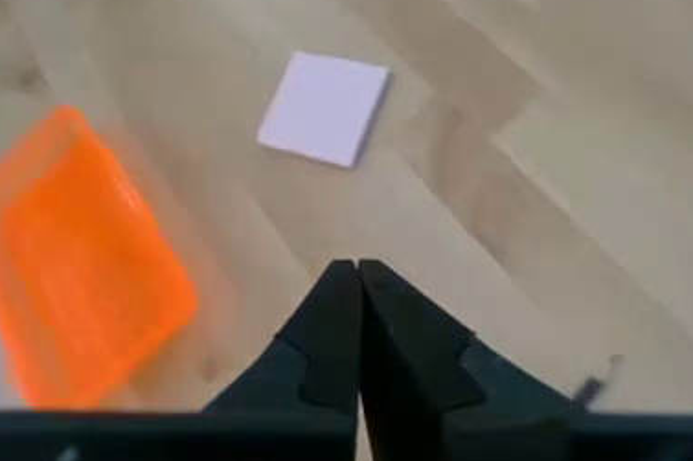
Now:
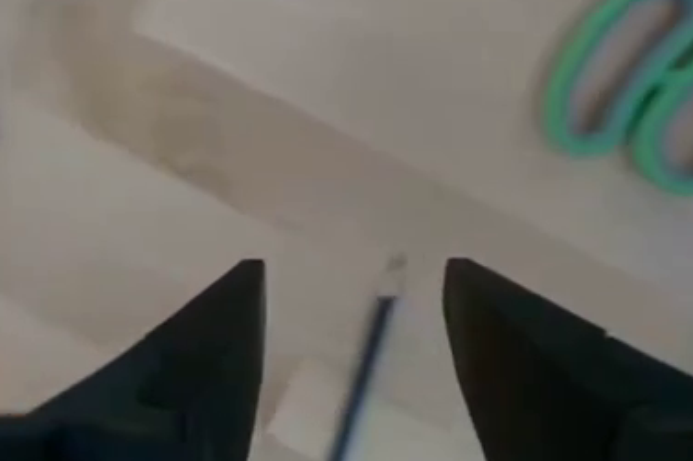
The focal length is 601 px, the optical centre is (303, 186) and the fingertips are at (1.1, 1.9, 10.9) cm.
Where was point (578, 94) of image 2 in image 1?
out of view
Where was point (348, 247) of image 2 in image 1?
[582, 331]
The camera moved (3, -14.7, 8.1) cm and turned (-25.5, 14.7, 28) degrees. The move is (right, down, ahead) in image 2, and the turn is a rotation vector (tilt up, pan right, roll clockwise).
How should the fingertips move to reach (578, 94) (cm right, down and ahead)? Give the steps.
In image 1: out of view, so can't triangulate
Estimated depth ≈ 22.3 cm
Right of the camera = (x − centre x) × depth ÷ focal length = (578 − 303) × 22.3 ÷ 601 = 10.2 cm
Down from the camera = (y − centre y) × depth ÷ focal length = (94 − 186) × 22.3 ÷ 601 = -3.4 cm
From the fingertips = (right, down, depth) − fingertips = (10.2, -3.4, 22.3) − (1.1, 1.9, 10.9) = (9.1, -5.3, 11.4) cm
If I closed now, would that point be between the fingertips? no
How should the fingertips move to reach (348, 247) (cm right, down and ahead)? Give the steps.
In image 1: (582, 331)
Lens distortion: small
Without the rotation = (582, 331) rotated by (25.5, -14.7, -28) degrees = (390, -39)
Disparity in y = -39 − 247 = -286 px
Pixels from centre = -39 − 186 = -225 px
Depth = (focal length × move down − pixels from centre × move ahead) ÷ disparity = (601 × (-14.7) − (-225) × 8.1) ÷ (-286) = (-8834.7 − (-1822.5)) ÷ (-286) = -7012.2 ÷ (-286) = 24.5 cm
Right of the camera = (x − centre x) × depth ÷ focal length = (348 − 303) × 24.5 ÷ 601 = 1.8 cm
Down from the camera = (y − centre y) × depth ÷ focal length = (247 − 186) × 24.5 ÷ 601 = 2.5 cm
From the fingertips = (right, down, depth) − fingertips = (1.8, 2.5, 24.5) − (1.1, 1.9, 10.9) = (0.7, 0.6, 13.6) cm
If I closed now, would that point be between the fingertips? no
